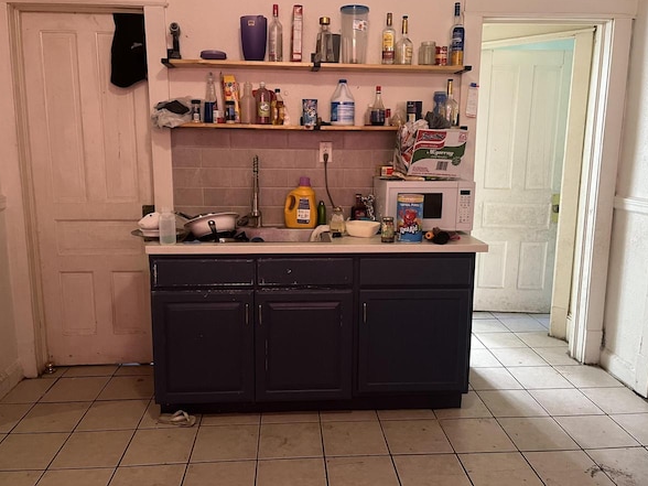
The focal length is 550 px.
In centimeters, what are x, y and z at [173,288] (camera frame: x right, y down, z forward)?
(-70, 21, 255)

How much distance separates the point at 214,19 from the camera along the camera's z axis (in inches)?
116

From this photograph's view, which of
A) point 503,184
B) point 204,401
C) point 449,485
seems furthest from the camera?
point 503,184

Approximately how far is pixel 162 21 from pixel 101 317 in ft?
5.69

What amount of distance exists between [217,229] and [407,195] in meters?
0.97

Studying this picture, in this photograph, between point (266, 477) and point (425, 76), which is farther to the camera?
point (425, 76)

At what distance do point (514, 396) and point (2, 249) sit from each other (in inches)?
113

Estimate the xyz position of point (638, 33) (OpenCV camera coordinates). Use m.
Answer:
(1.76, -1.17, 3.03)

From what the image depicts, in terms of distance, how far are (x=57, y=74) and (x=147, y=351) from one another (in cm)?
166

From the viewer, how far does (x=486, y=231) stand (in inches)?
165

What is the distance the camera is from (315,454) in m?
2.40

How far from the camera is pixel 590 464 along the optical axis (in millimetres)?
2322

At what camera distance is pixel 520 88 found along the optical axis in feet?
13.2

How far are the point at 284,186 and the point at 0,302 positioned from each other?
64.9 inches

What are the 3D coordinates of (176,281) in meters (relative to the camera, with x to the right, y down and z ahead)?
(-0.68, 0.18, 2.55)

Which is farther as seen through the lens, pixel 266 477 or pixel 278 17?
pixel 278 17

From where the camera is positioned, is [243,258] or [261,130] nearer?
[243,258]

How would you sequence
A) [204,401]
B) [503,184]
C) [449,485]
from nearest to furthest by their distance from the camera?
1. [449,485]
2. [204,401]
3. [503,184]

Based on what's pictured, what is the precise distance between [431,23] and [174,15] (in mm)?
1393

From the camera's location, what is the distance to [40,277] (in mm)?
3215

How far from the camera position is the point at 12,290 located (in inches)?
122

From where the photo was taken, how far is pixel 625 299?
3.13 metres

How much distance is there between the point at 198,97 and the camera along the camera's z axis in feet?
9.91
